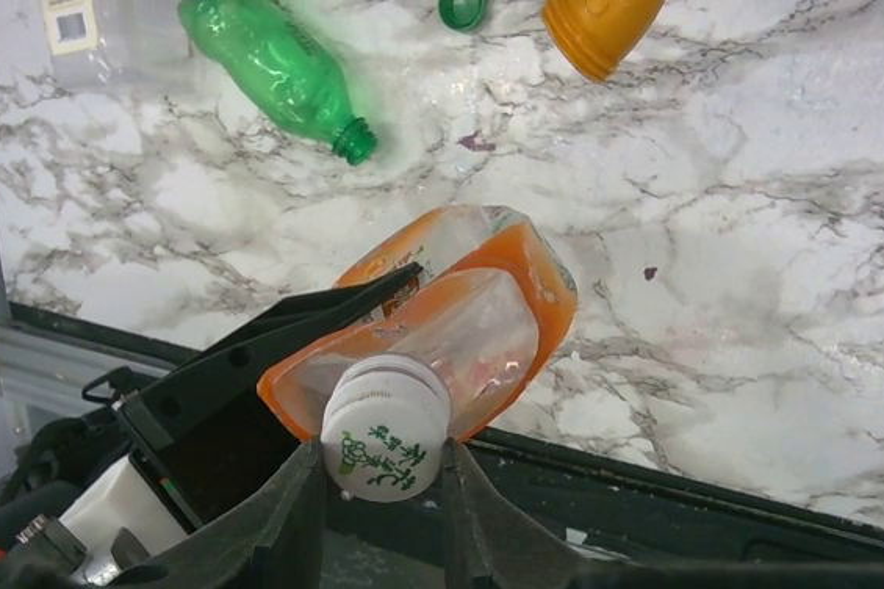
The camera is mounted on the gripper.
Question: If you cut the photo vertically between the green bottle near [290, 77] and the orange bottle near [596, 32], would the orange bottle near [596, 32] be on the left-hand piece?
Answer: No.

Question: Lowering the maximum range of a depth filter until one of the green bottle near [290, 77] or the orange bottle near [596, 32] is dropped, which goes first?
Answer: The green bottle.

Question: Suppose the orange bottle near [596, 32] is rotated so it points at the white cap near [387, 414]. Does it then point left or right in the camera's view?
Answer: Left.

